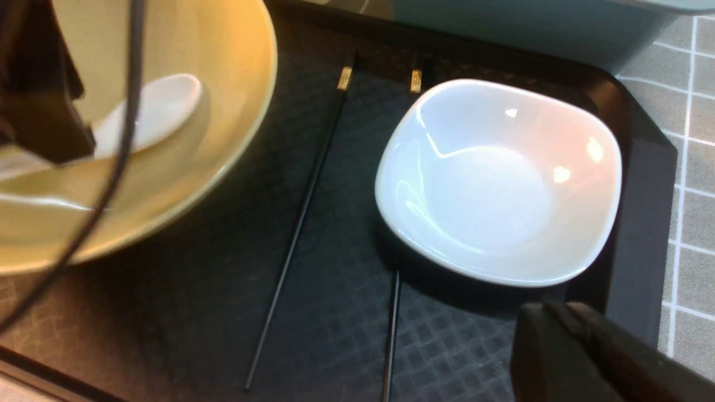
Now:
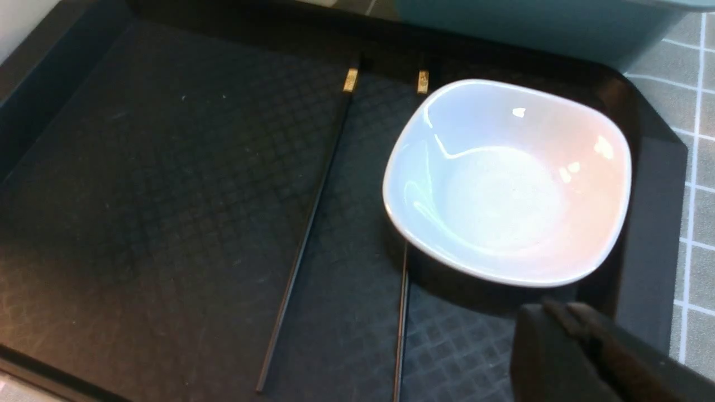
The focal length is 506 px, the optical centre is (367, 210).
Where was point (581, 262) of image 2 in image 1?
[571, 262]
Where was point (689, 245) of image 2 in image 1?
[678, 247]
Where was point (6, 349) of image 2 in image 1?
out of view
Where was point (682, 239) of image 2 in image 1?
[671, 241]
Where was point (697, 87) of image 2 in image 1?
[687, 90]
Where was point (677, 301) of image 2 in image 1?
[665, 303]
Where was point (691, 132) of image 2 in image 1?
[681, 134]
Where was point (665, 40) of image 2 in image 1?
[655, 43]
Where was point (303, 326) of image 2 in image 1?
[293, 324]
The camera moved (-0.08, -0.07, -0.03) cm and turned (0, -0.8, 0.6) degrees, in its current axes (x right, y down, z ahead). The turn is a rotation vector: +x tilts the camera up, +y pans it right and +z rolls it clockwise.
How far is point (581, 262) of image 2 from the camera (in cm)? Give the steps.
In image 1: (571, 262)
Lens distortion: small
Corrected for the turn = (571, 262) rotated by (0, 0.8, -0.6) degrees = (580, 260)
Shift in y = 260 - 262 = -2 px, too small to triangulate
Depth by eye ≈ 26.4 cm
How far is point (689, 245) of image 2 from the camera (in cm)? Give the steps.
In image 1: (678, 247)
Lens distortion: small
Corrected for the turn = (678, 247) rotated by (0, 0.8, -0.6) degrees = (688, 244)
Shift in x = 688 - 689 = -1 px, too small to triangulate
Depth by eye ≈ 30.2 cm
